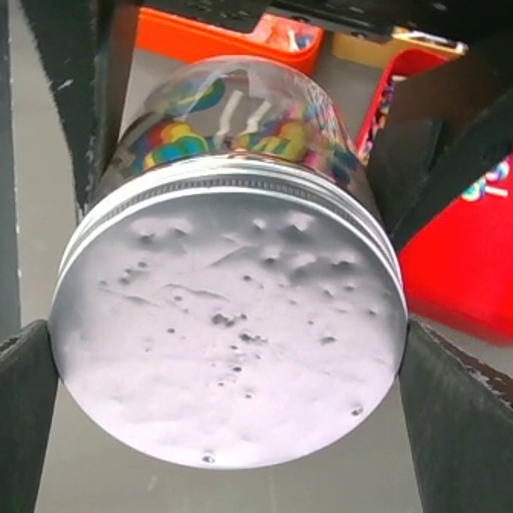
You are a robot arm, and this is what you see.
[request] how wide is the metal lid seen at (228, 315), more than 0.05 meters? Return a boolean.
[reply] true
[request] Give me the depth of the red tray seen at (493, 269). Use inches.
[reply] Estimated at 19.1 inches.
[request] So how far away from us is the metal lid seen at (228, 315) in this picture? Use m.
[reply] Somewhere near 0.135 meters.
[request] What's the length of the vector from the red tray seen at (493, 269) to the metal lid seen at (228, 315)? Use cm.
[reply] The distance is about 40.5 centimeters.
